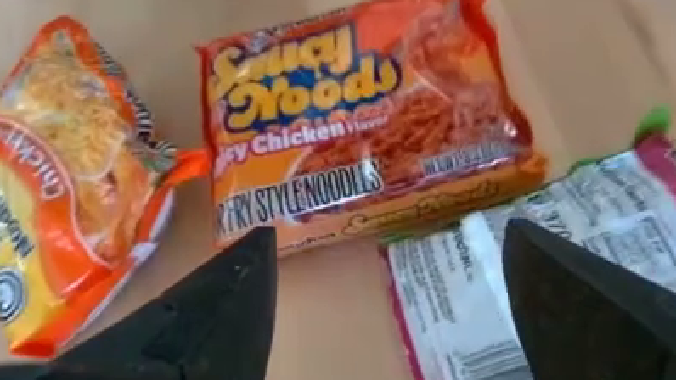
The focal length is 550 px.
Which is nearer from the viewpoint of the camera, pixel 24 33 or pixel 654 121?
pixel 654 121

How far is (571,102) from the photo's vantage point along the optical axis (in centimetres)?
22.9

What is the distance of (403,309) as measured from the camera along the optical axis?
0.611ft

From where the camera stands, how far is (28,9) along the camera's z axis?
0.35m

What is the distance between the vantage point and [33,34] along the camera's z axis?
33.9cm

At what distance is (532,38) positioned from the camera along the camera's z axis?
24.7cm

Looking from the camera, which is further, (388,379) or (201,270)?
(388,379)

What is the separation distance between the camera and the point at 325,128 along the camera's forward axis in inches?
8.48

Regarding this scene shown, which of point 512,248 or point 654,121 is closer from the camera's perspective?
point 512,248

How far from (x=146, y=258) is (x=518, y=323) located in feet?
0.62

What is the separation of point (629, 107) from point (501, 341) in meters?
0.12

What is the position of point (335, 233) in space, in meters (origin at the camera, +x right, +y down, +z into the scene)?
(-0.001, 0.016, 0.203)

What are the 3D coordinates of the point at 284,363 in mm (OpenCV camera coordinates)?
(-20, 66, 211)

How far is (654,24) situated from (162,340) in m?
0.25

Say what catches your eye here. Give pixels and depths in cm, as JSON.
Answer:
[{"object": "silvery-backed packet", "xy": [456, 318], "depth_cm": 17.7}, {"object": "orange-red packet", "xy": [366, 106], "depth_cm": 21.6}, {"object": "orange packet", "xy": [58, 199], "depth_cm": 23.4}]

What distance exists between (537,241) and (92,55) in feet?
0.79

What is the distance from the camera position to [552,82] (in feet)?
0.77

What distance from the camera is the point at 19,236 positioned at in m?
0.23
